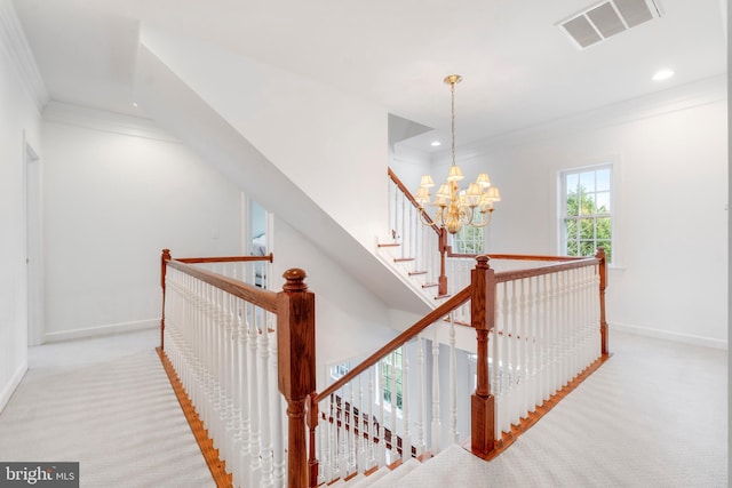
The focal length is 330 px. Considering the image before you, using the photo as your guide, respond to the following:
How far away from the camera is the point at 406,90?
11.3 feet

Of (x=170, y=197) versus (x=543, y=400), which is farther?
(x=170, y=197)

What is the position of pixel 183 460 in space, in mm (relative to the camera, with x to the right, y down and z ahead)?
(-962, 1140, 1763)

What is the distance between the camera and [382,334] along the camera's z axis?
16.3ft

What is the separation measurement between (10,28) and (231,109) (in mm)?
1546

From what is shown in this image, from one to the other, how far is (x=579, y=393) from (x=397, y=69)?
118 inches

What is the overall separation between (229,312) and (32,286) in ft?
11.8

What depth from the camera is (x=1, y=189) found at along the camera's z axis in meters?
2.37

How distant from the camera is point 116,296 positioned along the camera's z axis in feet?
13.5

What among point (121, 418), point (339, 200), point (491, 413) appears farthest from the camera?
point (339, 200)

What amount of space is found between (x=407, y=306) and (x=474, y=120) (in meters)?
2.61

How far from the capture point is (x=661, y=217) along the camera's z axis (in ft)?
12.0

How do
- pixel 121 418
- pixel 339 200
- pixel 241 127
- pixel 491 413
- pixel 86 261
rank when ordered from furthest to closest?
pixel 86 261, pixel 339 200, pixel 241 127, pixel 121 418, pixel 491 413

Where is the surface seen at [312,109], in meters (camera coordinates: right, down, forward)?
(-0.50, -1.27, 3.15)

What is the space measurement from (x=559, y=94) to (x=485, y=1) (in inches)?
76.0

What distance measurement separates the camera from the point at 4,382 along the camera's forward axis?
92.7 inches

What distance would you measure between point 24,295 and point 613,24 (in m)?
5.26

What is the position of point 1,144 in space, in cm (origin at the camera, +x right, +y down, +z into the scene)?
(-261, -71, 239)

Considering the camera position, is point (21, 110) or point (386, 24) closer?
point (386, 24)

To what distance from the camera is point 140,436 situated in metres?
1.98

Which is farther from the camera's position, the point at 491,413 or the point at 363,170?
the point at 363,170

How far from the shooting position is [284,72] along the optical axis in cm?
298

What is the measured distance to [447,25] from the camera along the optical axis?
7.97 ft
